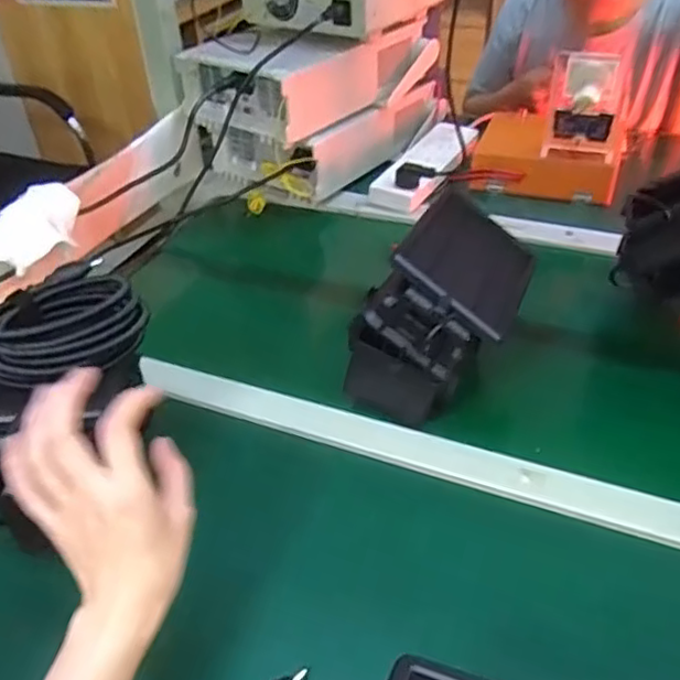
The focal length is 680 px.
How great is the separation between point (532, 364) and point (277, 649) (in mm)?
450

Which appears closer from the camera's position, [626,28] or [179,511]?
[179,511]

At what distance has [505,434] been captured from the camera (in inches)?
31.49

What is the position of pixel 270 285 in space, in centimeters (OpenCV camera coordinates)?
(-11.4, -8.7, 111.5)

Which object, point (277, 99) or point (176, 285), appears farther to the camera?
point (176, 285)

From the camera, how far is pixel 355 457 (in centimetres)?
57.2

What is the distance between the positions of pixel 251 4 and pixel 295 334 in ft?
1.625

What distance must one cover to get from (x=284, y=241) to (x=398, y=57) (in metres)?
0.320

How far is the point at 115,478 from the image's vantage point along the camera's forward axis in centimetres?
39.6

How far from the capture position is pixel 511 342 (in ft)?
2.643

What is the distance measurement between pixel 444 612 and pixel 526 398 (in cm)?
33.3

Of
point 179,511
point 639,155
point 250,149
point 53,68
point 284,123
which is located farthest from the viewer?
point 53,68

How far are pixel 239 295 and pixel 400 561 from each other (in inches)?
26.08

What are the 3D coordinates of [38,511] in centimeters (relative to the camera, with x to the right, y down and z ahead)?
(-18.7, 10.7, 41.1)

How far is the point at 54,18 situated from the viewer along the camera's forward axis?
1.923m

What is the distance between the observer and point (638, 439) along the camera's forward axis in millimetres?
803

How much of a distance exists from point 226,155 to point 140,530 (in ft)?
2.610

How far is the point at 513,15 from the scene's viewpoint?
3.985 ft

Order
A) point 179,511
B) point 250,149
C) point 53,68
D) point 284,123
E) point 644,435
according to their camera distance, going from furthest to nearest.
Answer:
point 53,68, point 250,149, point 284,123, point 644,435, point 179,511

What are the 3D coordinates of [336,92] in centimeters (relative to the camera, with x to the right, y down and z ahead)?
(-0.5, -33.4, 93.8)

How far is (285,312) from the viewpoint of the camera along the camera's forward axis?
3.708ft

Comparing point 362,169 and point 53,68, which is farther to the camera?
point 53,68

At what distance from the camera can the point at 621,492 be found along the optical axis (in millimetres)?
585
